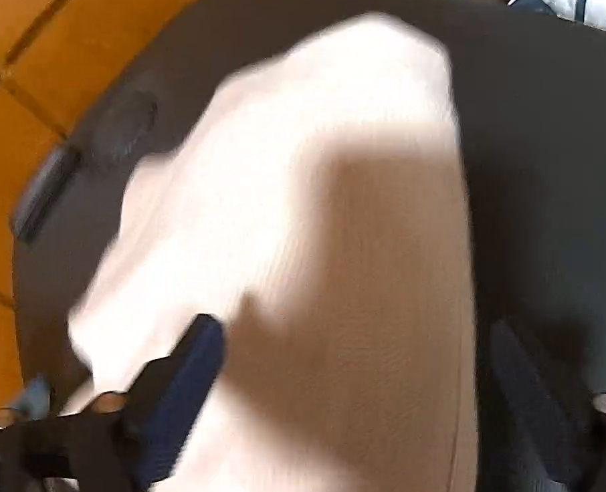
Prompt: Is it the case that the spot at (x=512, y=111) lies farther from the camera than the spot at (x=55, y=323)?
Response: No

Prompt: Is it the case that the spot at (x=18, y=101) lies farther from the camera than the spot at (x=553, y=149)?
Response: Yes

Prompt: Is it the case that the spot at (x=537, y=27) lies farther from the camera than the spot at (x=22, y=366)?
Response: No

